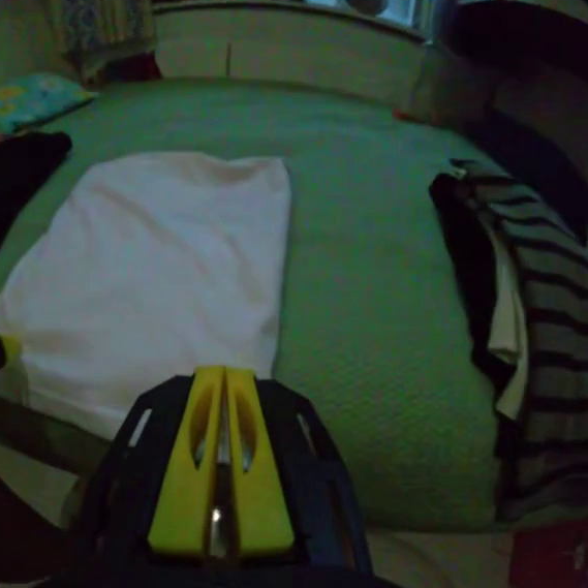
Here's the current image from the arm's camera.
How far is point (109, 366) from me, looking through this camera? About 9.4 inches from the camera.
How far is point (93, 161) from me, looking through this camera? About 21.7 inches from the camera.
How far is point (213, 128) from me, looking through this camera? About 27.7 inches from the camera.
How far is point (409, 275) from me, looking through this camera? About 16.4 inches from the camera.
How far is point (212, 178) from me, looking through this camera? About 19.2 inches from the camera.
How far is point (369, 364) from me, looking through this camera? About 12.1 inches from the camera.
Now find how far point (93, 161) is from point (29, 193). It comes to 6.4 inches.
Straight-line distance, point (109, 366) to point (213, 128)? approx 27.0 inches
